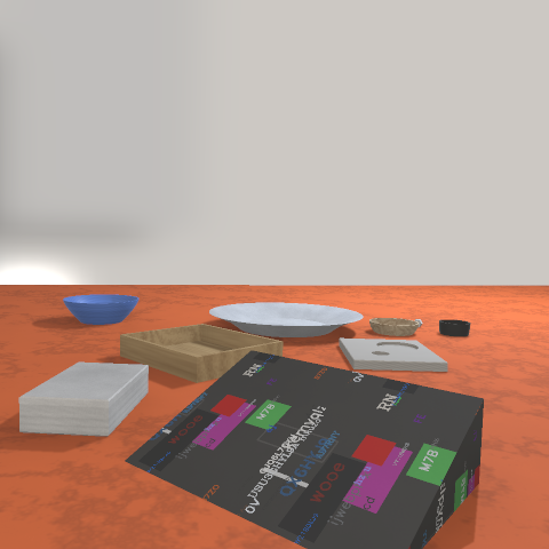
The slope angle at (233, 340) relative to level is 90°.
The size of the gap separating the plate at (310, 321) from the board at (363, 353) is 2 centimeters.
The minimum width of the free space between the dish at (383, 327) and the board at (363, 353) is 6 centimeters.
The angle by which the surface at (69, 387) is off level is 0°.
